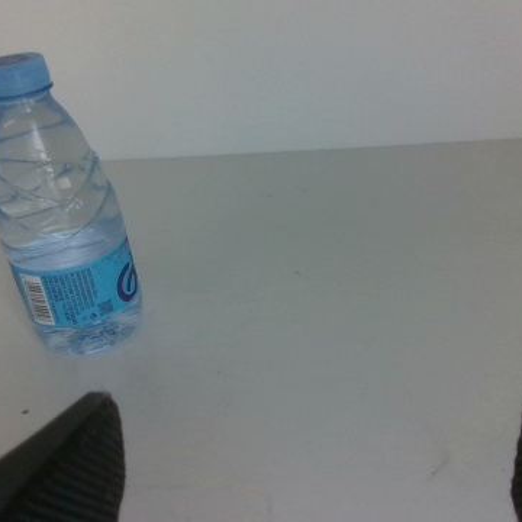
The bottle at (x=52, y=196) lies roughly 257 millimeters from the fingertips.
